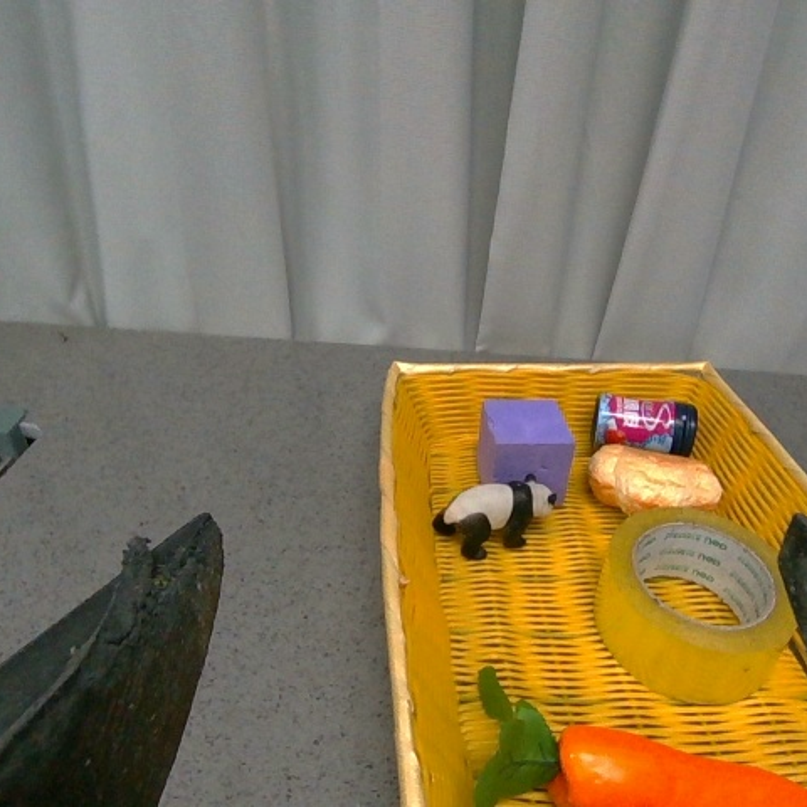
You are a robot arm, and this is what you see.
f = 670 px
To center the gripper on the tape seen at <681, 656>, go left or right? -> Right.
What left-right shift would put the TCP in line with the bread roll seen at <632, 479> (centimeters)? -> Right by 13.2 centimetres.
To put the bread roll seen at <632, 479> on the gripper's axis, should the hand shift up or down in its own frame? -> Down.
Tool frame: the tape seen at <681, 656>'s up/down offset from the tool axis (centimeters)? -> Down by 22.9 centimetres.
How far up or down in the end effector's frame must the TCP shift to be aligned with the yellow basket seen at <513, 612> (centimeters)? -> Down by 26.0 centimetres.
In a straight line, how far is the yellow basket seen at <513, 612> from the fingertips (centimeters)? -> 34.9 centimetres.
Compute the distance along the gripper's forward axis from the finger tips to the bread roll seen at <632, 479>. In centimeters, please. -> 30.8 centimetres.
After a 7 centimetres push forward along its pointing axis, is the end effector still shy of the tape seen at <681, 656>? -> Yes.
